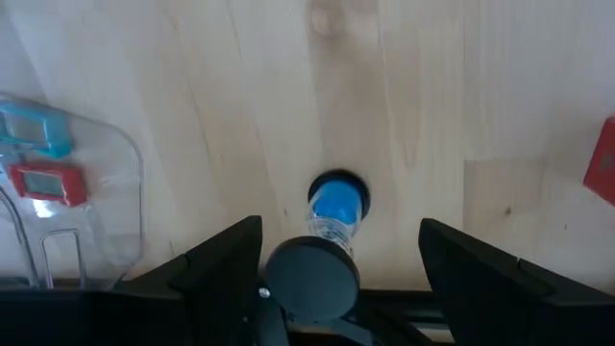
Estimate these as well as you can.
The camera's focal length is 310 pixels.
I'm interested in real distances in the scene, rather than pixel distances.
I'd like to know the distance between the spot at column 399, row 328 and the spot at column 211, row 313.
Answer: Approx. 0.205 meters.
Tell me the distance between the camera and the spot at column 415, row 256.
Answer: Approx. 0.240 meters.
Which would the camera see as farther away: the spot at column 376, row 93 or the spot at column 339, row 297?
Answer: The spot at column 376, row 93.
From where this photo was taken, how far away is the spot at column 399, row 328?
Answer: Approx. 0.233 meters.
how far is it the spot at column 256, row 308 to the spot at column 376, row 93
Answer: Approx. 0.201 meters.
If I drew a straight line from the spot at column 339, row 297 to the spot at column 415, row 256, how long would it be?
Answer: Approx. 0.117 meters.
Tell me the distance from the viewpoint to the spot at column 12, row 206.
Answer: Approx. 0.326 meters.
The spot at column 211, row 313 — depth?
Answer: Approx. 0.069 meters.
